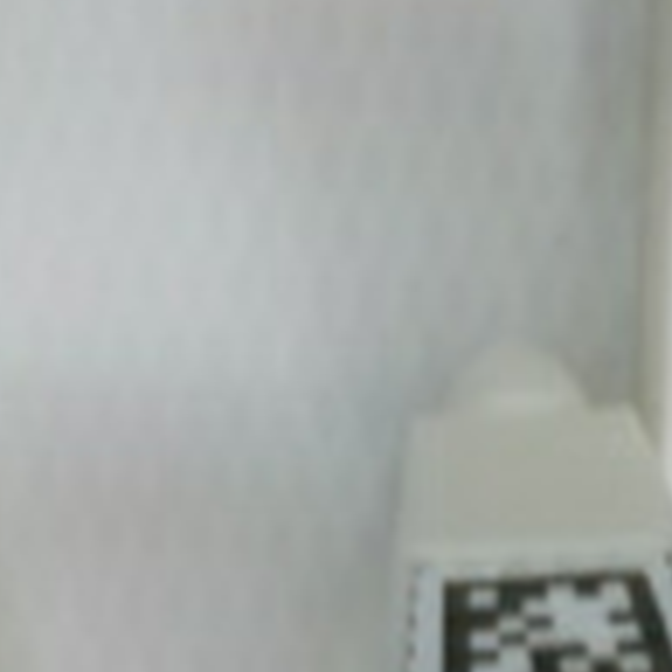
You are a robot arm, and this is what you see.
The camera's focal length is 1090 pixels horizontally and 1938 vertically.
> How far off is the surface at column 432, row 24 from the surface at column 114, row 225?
5.2 cm
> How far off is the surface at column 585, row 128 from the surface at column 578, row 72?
0.5 cm
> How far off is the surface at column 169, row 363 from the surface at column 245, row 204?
1.9 cm
